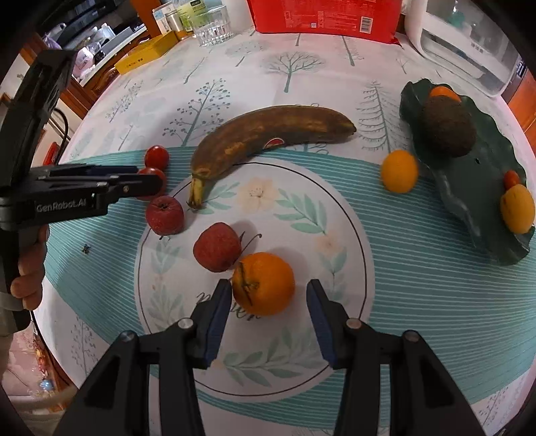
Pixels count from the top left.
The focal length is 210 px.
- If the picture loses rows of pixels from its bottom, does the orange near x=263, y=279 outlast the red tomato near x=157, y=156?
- no
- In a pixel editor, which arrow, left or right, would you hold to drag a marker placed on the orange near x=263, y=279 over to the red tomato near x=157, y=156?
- left
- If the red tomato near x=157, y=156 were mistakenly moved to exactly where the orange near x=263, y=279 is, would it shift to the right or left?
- right
